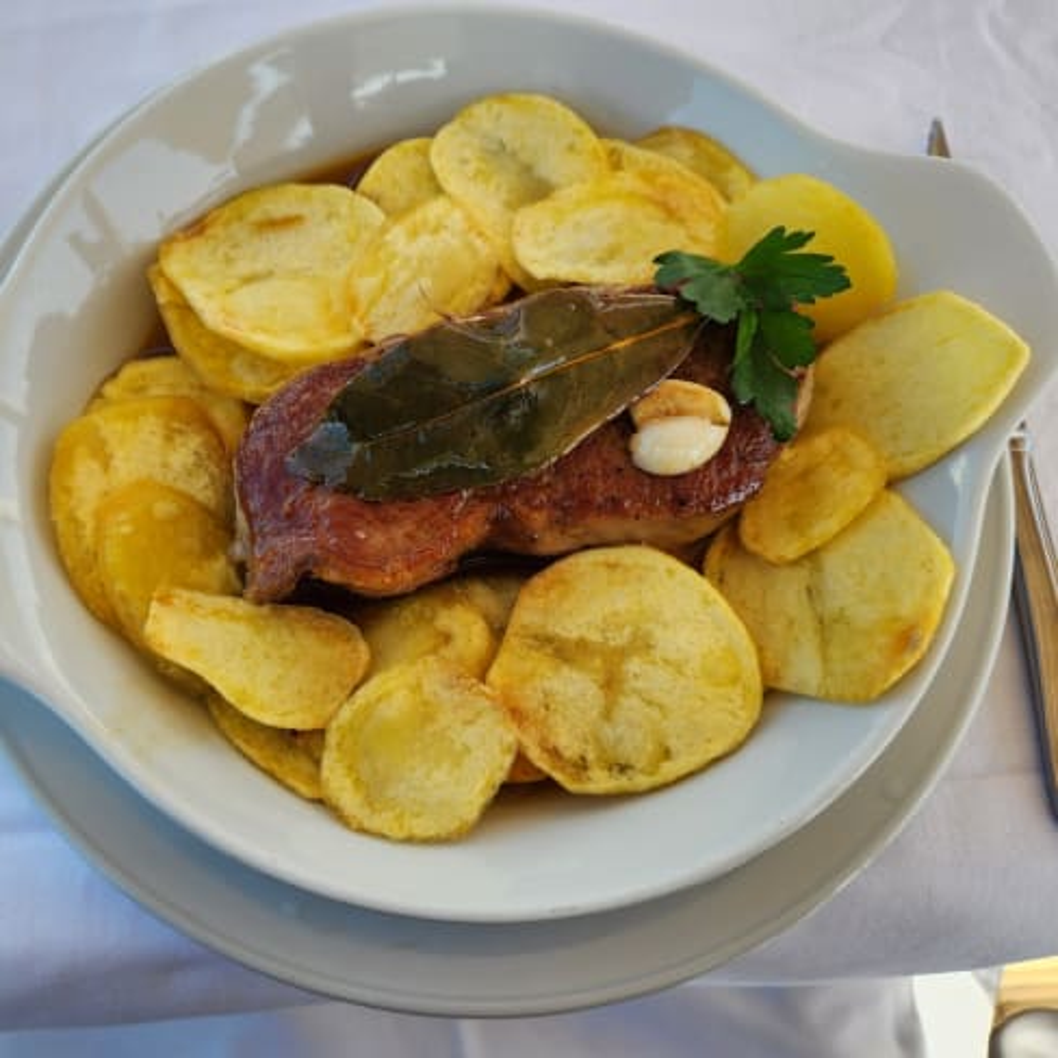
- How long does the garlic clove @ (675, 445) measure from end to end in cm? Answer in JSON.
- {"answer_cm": 2.4}
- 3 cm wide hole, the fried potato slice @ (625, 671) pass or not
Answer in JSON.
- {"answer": false}
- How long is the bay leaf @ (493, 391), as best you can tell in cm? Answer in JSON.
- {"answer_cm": 10.5}
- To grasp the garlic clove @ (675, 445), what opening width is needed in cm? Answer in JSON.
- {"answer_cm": 1.4}
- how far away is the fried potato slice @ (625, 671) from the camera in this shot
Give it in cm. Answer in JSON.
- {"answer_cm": 41.5}
